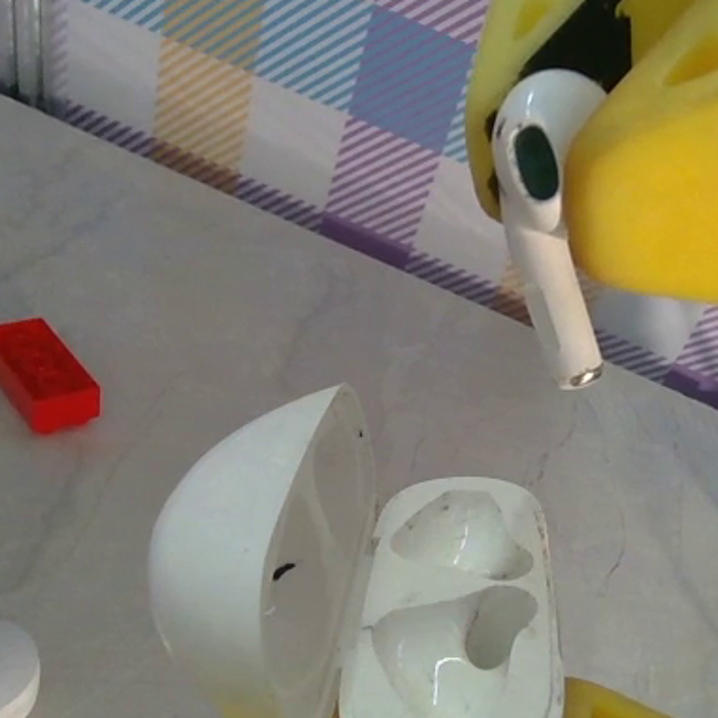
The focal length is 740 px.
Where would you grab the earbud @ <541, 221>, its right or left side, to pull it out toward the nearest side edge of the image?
right
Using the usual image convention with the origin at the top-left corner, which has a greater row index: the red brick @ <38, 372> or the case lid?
the case lid
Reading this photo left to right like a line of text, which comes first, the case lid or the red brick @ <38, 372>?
the red brick
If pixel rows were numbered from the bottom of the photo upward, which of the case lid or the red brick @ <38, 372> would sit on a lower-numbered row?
the case lid
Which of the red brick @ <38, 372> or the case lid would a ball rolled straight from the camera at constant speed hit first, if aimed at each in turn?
the case lid
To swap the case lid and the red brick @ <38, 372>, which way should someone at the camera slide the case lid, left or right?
left
